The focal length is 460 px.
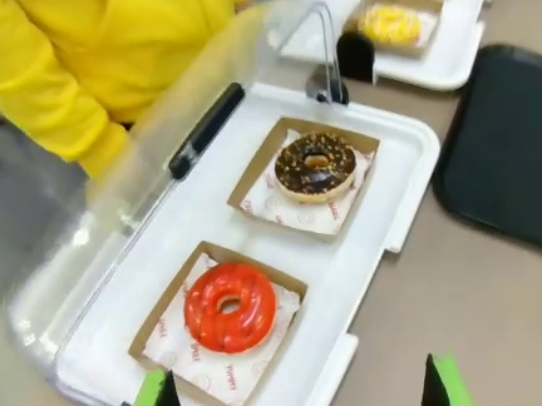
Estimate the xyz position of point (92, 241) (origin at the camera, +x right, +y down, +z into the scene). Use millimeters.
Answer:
(-132, 27, 319)

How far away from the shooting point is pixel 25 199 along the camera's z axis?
2014 mm

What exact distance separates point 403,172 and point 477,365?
234mm

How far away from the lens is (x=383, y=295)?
443 mm

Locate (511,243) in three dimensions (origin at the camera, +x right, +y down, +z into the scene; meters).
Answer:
(0.262, 0.041, 0.448)

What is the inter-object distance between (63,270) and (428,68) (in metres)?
0.542

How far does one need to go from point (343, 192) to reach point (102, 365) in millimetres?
328

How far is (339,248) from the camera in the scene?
0.476 metres

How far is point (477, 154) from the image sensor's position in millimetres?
520

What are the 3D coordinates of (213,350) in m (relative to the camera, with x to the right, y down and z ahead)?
(-0.054, 0.138, 0.409)

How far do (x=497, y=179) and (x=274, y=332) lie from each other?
0.315 metres

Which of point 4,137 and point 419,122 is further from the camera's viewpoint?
point 4,137

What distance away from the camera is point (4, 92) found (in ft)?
1.639

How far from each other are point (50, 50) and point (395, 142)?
0.456 m

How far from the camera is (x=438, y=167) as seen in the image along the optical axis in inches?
20.05

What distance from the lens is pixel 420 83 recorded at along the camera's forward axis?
0.577 metres

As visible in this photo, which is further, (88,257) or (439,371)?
(88,257)

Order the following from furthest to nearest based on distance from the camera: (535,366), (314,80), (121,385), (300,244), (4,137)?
(4,137) → (314,80) → (300,244) → (121,385) → (535,366)

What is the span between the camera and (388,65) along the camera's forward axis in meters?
0.607

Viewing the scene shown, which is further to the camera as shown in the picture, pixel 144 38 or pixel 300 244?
pixel 144 38

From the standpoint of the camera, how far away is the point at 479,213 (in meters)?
0.474

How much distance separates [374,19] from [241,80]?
1.227ft

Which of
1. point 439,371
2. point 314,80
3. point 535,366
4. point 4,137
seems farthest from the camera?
point 4,137
